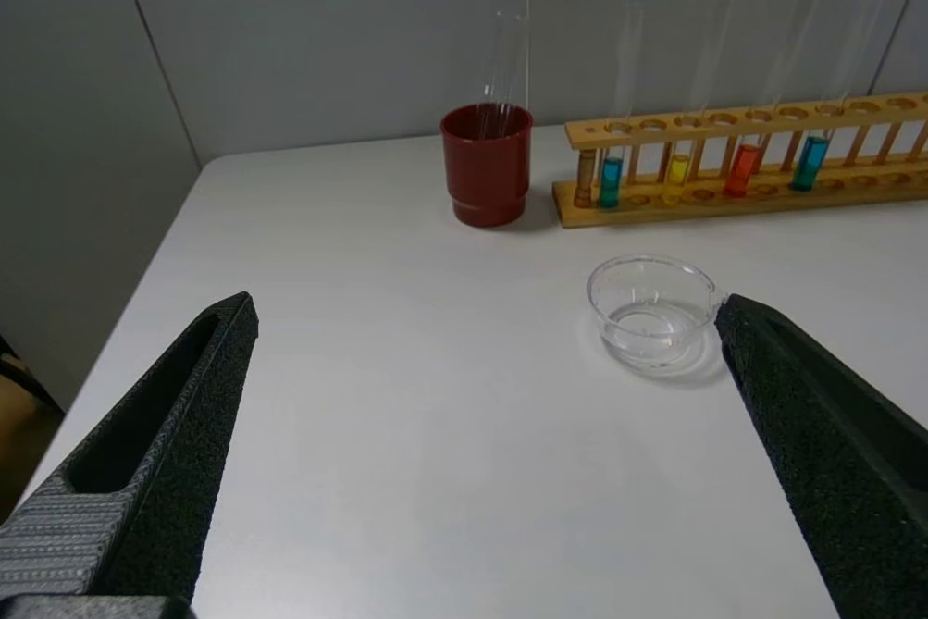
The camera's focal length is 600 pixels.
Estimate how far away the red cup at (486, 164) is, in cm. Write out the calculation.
Actual span ≈ 11.3 cm
Endpoints: (486, 104), (486, 227)
Span in the image = 227 − 104 = 123 px
Depth = focal length × actual span / span in the image = 600 × 11.3 / 123 = 55.1 cm
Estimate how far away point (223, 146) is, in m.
0.727
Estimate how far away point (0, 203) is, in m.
0.777
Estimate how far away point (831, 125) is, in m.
0.479
